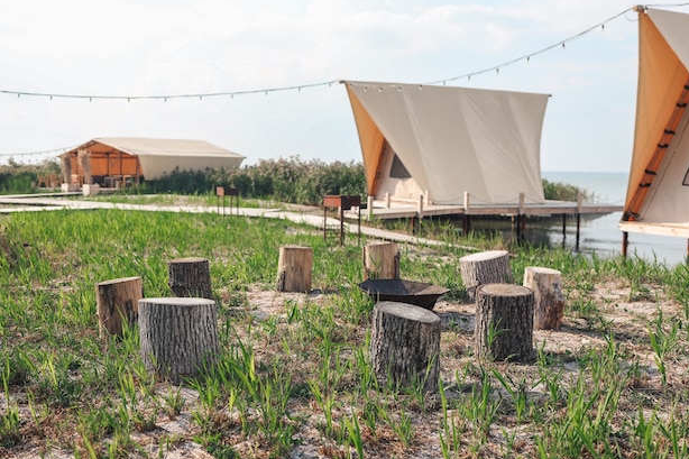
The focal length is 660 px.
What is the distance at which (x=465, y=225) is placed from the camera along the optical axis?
18418 millimetres

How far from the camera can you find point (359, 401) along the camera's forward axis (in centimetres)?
424

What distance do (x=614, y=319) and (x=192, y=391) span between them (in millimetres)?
4158

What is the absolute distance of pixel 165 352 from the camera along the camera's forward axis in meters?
4.62

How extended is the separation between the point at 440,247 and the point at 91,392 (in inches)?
322

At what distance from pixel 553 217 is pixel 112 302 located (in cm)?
2464

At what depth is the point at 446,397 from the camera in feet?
14.3

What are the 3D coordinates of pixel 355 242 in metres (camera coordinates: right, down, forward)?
(0.20, 0.25, 12.23)

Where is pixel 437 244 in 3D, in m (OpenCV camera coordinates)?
(1.72, 0.27, 12.33)

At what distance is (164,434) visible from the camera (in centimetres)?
381

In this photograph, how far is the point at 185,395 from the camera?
14.6 ft

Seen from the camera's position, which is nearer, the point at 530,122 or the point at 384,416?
the point at 384,416

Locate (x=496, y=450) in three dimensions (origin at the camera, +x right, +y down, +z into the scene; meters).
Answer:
(0.83, 1.21, 3.62)

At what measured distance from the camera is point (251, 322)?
5935 mm

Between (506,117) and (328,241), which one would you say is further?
(506,117)

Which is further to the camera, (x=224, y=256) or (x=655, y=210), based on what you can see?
(x=655, y=210)

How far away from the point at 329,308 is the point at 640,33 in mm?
9235

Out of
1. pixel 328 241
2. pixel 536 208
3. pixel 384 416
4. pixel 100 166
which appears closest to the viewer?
pixel 384 416

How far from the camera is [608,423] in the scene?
3714 mm

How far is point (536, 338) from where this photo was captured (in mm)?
5752

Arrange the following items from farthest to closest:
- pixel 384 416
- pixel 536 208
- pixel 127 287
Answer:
pixel 536 208, pixel 127 287, pixel 384 416

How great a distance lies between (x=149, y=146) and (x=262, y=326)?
92.1 feet

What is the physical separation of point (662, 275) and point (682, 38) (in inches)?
209
